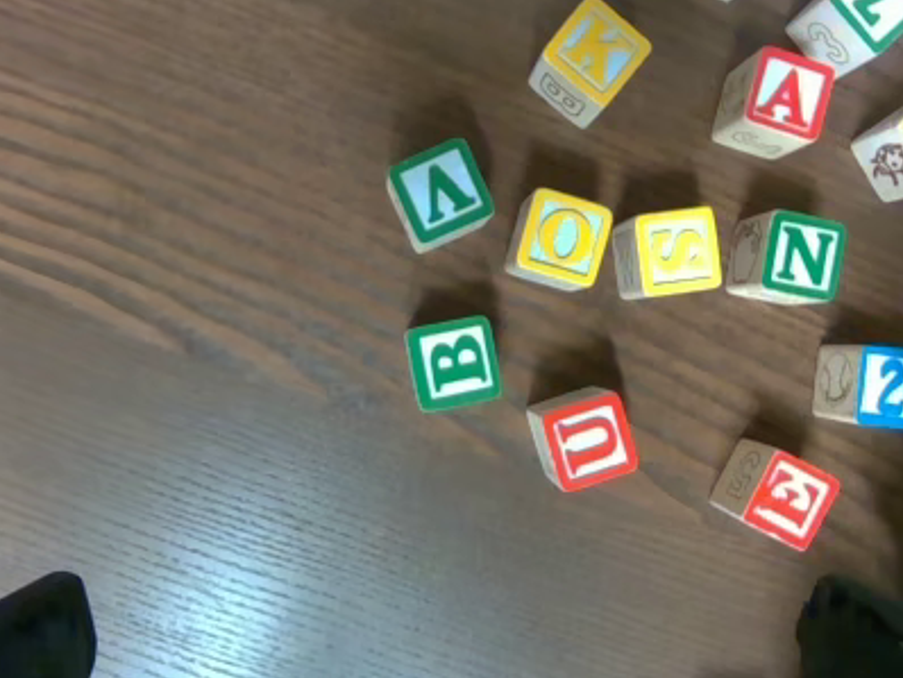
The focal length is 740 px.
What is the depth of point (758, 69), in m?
0.269
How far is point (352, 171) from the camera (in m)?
0.290
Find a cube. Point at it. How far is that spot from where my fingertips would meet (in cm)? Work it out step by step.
Where the fingertips would meet: pixel (433, 618), depth: about 9.5 cm
Cube: pixel (595, 53), depth: about 26.4 cm
Forward = object depth - fingertip depth = 26.4 - 9.5 = 16.9 cm
Right of the fingertips: about 5.6 cm
Down from the fingertips: about -14.3 cm
Straight-line distance = sqrt(forward^2 + right^2 + down^2) = sqrt(16.9^2 + 5.6^2 + (-14.3)^2) = 22.8 cm
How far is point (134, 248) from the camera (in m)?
0.285
